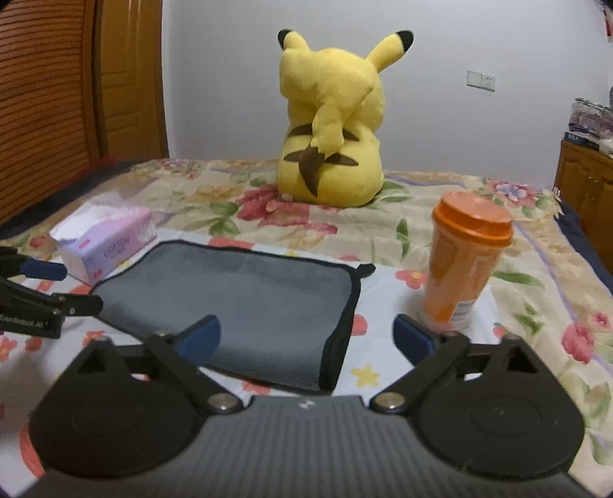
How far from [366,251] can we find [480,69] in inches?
55.83

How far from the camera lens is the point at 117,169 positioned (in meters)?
0.778

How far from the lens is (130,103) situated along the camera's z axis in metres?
1.311

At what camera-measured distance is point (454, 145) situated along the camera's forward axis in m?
1.340

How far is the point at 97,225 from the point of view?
34.4 cm

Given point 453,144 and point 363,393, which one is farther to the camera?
point 453,144

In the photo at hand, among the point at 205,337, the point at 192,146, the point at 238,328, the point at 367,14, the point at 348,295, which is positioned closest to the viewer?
the point at 205,337

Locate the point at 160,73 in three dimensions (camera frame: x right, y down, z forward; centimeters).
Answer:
(-101.1, -121.3, 145.6)

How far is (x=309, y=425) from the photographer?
49 mm

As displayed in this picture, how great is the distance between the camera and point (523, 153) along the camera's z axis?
47.64 inches

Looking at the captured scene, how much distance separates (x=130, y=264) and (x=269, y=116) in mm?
1420

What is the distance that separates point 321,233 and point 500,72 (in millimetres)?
1477

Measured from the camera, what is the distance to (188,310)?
0.274 metres

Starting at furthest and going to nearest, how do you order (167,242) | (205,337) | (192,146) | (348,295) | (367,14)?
(192,146), (367,14), (167,242), (348,295), (205,337)

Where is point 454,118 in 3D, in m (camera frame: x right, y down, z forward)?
(0.785, -0.719, 1.265)

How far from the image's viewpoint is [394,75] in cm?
124.4

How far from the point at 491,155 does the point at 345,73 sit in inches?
50.77

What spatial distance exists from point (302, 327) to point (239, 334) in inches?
2.33

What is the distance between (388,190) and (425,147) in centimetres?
94.1

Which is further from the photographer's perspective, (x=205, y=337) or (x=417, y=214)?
(x=417, y=214)

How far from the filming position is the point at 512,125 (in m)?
1.160

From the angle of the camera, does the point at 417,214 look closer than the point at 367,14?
Yes

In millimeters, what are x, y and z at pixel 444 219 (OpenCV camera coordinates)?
(118, -28, 226)
